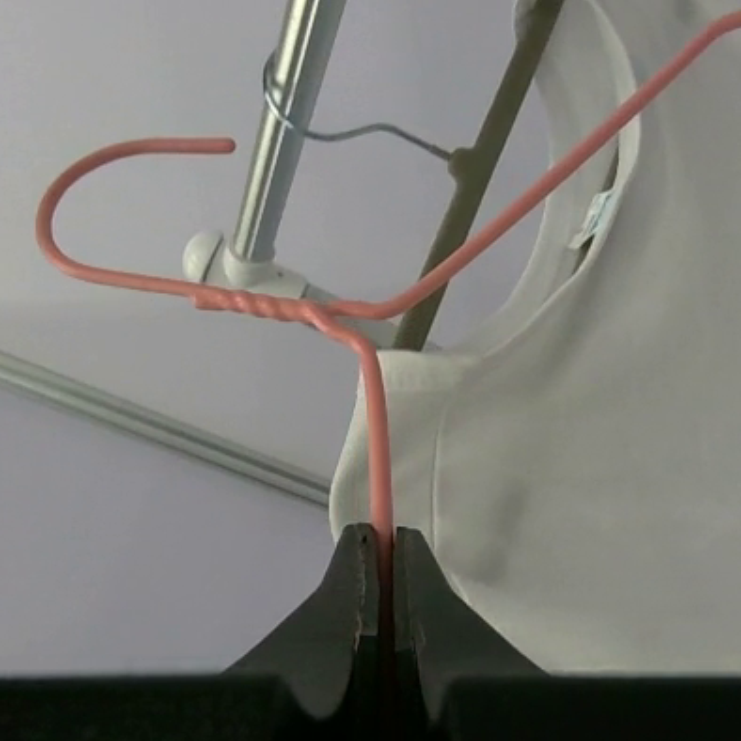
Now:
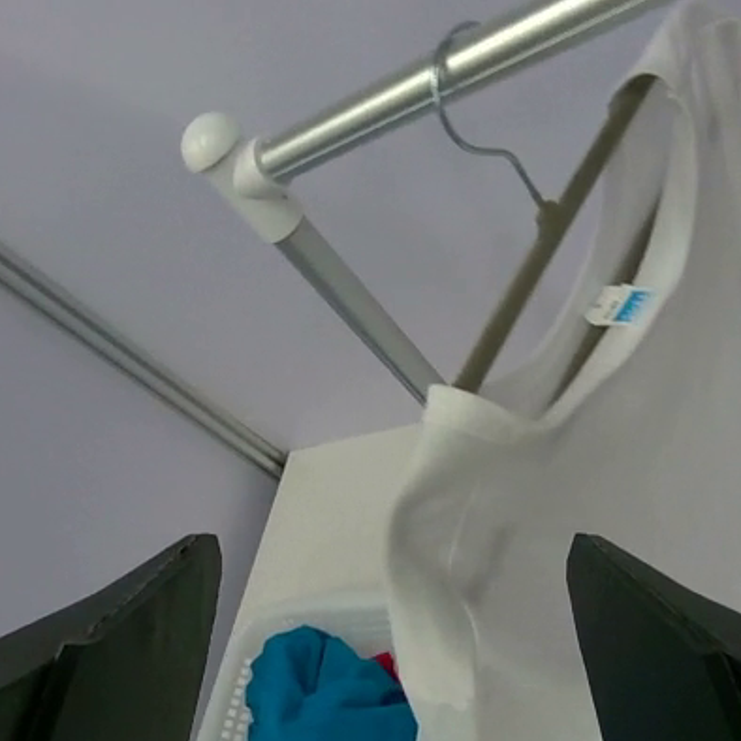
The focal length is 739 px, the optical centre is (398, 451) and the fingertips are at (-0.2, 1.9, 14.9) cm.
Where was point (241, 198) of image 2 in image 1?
[242, 289]
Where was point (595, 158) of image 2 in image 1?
[512, 88]
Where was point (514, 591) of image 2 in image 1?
[554, 559]
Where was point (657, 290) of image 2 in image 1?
[621, 180]
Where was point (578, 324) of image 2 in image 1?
[563, 256]
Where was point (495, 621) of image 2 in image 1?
[539, 598]
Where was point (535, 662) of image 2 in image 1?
[609, 635]
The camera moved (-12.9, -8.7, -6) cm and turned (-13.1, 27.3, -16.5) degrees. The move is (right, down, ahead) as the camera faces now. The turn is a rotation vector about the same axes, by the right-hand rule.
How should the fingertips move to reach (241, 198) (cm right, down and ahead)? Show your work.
In image 1: (242, 289)
Lens distortion: small
Corrected for the turn = (242, 289) rotated by (13.1, -27.3, 16.5) degrees = (-133, -88)
Disparity in x = -133 - 241 = -374 px
Pixels from centre = -133 - 398 = -531 px
Depth = (focal length * move right - pixels from centre * move ahead) / disparity = (739 * (-12.9) - (-531) * (-6)) / (-374) = (-9533.1 - 3186) / (-374) = -12719.1 / (-374) = 34.0 cm
Right of the camera = (x - centre x) * depth / focal length = (241 - 398) * 34.0 / 739 = -7.2 cm
Down from the camera = (y - centre y) * depth / focal length = (198 - 451) * 34.0 / 739 = -11.6 cm
Offset = (right, down, depth) - fingertips = (-7.2, -11.6, 34.0) - (-0.2, 1.9, 14.9) = (-7.0, -13.5, 19.1) cm
Is that point where the fingertips would close? no
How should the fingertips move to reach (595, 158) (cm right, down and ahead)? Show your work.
In image 1: (512, 88)
Lens distortion: small
Corrected for the turn = (512, 88) rotated by (13.1, -27.3, 16.5) degrees = (290, -153)
Disparity in y = -153 - 158 = -311 px
Pixels from centre = -153 - 451 = -604 px
Depth = (focal length * move down - pixels from centre * move ahead) / disparity = (739 * (-8.7) - (-604) * (-6)) / (-311) = (-6429.3 - 3624) / (-311) = -10053.3 / (-311) = 32.3 cm
Right of the camera = (x - centre x) * depth / focal length = (595 - 398) * 32.3 / 739 = 8.6 cm
Down from the camera = (y - centre y) * depth / focal length = (158 - 451) * 32.3 / 739 = -12.8 cm
Offset = (right, down, depth) - fingertips = (8.6, -12.8, 32.3) - (-0.2, 1.9, 14.9) = (8.8, -14.7, 17.4) cm
Is that point where the fingertips would close? no
